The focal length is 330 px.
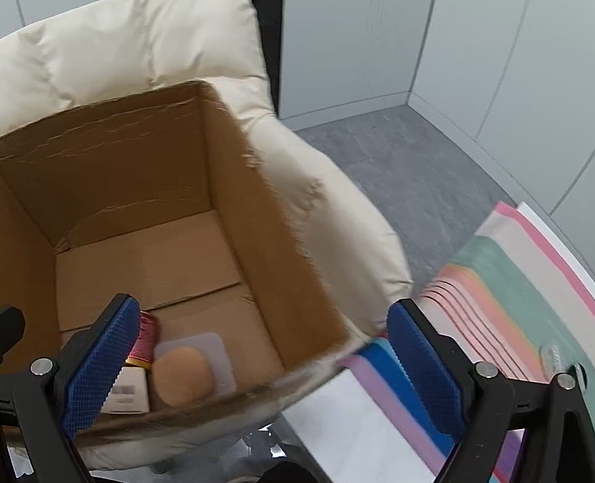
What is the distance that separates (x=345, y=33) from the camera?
1.001 m

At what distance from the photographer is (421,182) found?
1.169 m

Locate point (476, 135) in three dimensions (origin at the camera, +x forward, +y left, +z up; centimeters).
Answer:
(121.7, -79.7, 43.5)

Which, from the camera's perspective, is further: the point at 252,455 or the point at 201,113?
the point at 252,455

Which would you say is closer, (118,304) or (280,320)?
(118,304)

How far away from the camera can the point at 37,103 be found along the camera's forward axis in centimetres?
32.6

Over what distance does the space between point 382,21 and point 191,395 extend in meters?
1.321

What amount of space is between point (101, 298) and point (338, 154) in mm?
1032

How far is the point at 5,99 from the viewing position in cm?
28.2

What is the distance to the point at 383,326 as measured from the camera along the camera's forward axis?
370mm

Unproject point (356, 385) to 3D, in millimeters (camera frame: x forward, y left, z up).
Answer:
(316, -65, -152)

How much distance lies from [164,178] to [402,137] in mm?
1178

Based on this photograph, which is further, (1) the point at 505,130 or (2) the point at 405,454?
(1) the point at 505,130

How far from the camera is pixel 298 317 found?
0.816 ft

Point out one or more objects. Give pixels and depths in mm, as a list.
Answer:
- striped cloth (524, 299): 387 mm

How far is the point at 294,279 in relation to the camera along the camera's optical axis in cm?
23.1

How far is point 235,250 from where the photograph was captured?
416 millimetres

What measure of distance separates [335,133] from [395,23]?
54.5 cm
